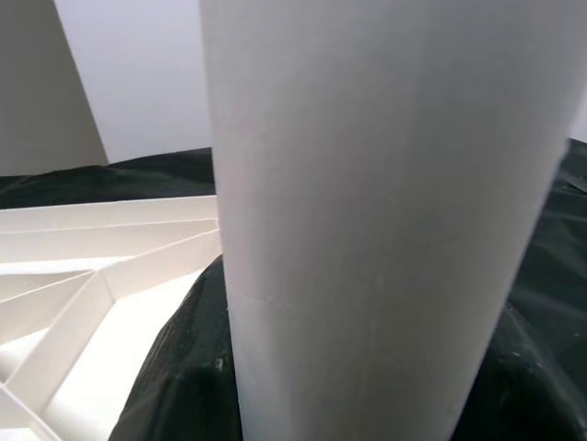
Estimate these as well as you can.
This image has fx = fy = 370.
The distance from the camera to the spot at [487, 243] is 2 inches.
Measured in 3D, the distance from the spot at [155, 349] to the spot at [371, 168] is 2 inches.
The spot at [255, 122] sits 2 inches from the camera.
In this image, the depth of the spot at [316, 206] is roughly 2 inches.
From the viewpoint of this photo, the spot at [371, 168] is 2 inches away.
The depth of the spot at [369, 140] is 2 inches.
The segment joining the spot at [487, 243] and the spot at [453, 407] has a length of 1 inch.
